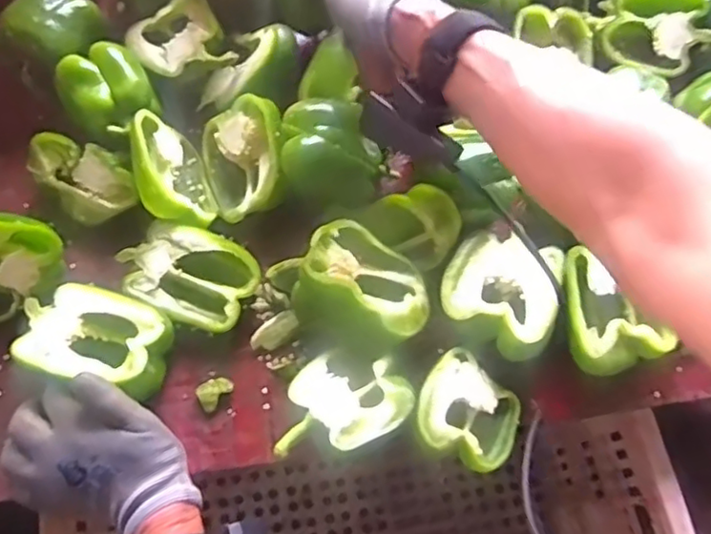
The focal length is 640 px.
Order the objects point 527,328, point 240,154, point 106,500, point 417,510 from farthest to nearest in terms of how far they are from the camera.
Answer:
1. point 417,510
2. point 240,154
3. point 527,328
4. point 106,500

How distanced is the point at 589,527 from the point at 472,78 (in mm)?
556

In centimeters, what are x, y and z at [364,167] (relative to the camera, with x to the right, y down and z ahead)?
(0.6, -8.1, 52.3)

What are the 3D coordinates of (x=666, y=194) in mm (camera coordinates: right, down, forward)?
(152, -36, 320)

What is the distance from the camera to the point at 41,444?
17.98 inches

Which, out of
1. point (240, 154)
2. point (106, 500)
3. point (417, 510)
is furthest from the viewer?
point (417, 510)

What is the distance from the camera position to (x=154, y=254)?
0.529 metres

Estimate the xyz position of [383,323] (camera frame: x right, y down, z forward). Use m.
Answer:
(0.021, 0.044, 0.498)

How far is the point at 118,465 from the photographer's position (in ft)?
1.474

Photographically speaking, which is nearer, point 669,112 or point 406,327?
point 669,112

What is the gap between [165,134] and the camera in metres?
0.576

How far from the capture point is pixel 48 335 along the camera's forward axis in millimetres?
483

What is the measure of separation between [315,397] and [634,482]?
34.0 centimetres

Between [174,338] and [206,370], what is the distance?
3.8 centimetres

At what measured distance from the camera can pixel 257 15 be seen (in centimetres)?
61.8

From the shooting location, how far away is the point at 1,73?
706 mm

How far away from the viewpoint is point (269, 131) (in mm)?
550

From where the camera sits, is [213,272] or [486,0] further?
[486,0]

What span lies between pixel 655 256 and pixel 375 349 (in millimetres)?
235

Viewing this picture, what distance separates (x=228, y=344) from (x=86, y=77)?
0.261 m

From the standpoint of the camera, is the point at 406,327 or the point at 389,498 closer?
the point at 406,327

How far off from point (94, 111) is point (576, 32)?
1.515ft

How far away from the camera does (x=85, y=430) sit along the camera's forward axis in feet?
1.460
